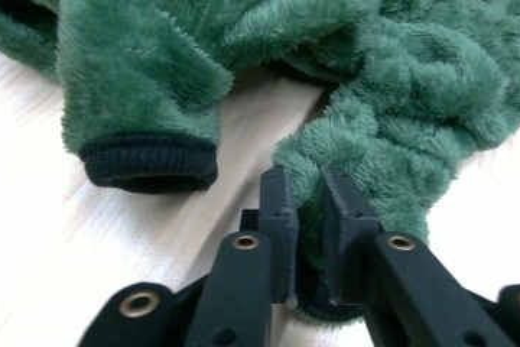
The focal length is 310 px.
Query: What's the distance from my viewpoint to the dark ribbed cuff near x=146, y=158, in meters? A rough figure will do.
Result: 0.09 meters
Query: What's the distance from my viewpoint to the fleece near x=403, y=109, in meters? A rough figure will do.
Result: 0.11 meters
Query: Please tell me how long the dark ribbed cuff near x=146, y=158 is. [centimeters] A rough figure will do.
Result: 4 centimeters
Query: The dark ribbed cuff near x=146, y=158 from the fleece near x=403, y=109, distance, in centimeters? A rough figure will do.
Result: 9 centimeters
